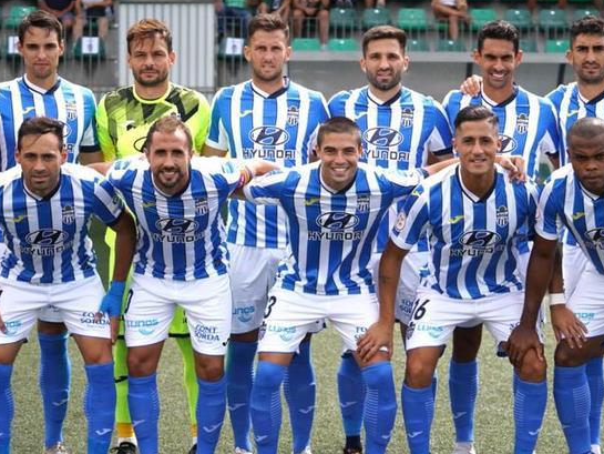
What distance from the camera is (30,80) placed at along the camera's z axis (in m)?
6.00

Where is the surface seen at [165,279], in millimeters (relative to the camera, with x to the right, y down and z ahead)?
(-593, 227, 5507)

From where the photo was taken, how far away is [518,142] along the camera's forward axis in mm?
5992

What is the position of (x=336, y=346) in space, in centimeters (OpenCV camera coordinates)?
(23, 81, 851)

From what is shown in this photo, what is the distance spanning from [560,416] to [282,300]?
1.33 m

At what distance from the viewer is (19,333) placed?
18.0 feet

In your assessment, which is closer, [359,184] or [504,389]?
[359,184]

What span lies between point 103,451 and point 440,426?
1925mm

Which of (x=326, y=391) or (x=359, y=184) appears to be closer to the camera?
(x=359, y=184)

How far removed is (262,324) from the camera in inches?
225

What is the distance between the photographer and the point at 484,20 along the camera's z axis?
1832 cm

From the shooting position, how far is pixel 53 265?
217 inches

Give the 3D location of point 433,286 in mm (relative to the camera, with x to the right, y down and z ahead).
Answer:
(587, 266, 5599)

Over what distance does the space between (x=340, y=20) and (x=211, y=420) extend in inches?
509

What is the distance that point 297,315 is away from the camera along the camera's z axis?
215 inches

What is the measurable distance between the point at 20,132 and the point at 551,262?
7.62 ft

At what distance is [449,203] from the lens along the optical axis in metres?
5.50

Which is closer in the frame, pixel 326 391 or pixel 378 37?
pixel 378 37

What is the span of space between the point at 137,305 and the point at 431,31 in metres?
12.9

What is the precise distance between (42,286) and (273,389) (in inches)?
43.1

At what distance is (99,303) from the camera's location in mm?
5512
